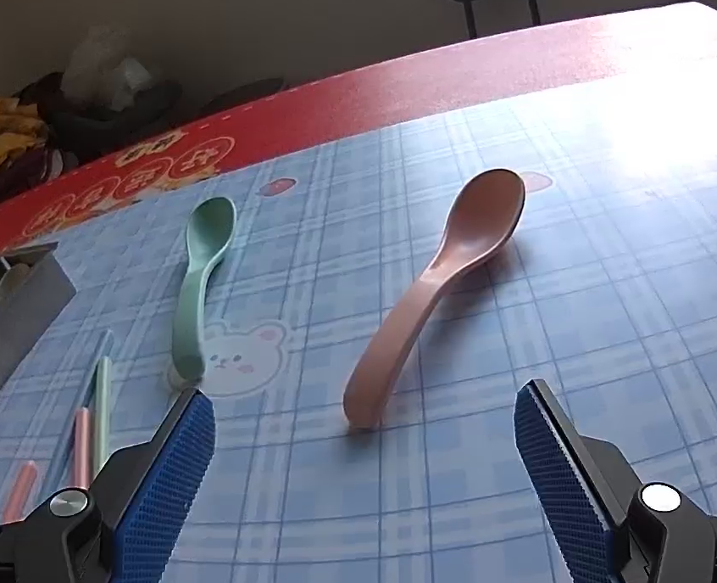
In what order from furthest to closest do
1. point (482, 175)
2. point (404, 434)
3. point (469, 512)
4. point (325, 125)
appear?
point (325, 125) → point (482, 175) → point (404, 434) → point (469, 512)

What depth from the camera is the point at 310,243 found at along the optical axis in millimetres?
301

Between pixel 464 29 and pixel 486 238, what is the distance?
1.124 metres

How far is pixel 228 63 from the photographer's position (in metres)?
1.219

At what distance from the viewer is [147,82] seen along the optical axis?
3.447ft

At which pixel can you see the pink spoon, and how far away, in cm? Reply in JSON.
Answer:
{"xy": [437, 282], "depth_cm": 21.0}

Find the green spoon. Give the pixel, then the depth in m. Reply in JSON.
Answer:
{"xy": [200, 282], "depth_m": 0.268}

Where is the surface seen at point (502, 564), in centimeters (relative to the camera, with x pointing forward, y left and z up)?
(13.4, -4.1, -8.0)

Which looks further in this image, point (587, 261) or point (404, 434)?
point (587, 261)

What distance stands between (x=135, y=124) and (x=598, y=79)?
1003mm

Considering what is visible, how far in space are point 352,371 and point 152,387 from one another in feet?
0.343

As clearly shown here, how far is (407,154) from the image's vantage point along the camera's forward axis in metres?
0.351

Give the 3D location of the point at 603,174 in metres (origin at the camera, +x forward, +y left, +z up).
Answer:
(0.265, -0.137, 0.064)

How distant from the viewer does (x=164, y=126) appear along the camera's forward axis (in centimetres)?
113.4

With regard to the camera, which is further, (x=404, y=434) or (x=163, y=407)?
(x=163, y=407)

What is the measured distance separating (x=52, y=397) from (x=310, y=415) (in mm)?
167

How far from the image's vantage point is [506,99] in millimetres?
378

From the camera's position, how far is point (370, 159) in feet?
1.193

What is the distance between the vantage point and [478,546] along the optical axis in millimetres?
141
